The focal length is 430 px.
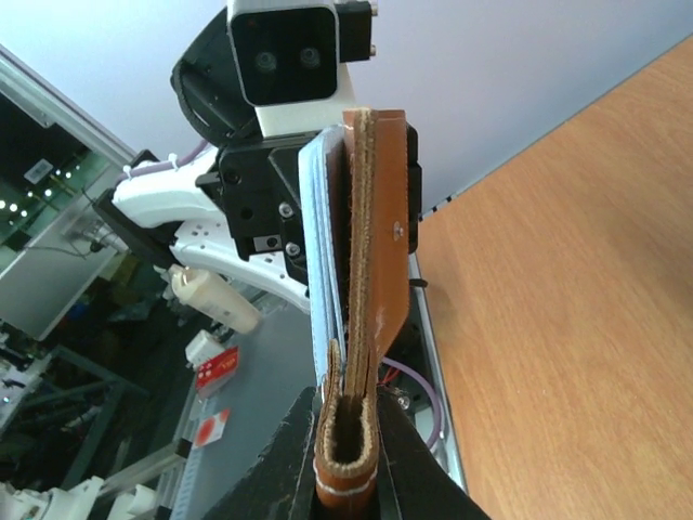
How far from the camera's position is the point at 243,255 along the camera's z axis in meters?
0.23

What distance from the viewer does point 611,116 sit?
1.790 feet

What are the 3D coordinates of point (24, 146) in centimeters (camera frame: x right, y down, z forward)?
(-57.4, -19.8, 75.7)

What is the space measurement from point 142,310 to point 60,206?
4155 mm

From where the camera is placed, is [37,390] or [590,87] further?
[37,390]

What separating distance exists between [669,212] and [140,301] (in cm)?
498.2

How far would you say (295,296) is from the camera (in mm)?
475

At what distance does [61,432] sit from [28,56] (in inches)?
139.63

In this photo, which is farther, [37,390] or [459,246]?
[37,390]

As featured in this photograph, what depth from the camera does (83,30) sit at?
1.970 feet

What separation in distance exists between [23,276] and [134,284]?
4.28 meters

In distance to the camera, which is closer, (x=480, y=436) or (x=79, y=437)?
(x=480, y=436)

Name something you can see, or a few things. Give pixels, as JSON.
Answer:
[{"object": "holder", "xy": [374, 272]}]

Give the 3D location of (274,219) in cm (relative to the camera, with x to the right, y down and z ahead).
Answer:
(-3.6, -1.9, 22.1)

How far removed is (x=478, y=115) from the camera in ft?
2.22

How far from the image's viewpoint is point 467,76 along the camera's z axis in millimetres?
641

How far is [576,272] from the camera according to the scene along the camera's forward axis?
43.8 cm

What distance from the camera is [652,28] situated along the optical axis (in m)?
0.60
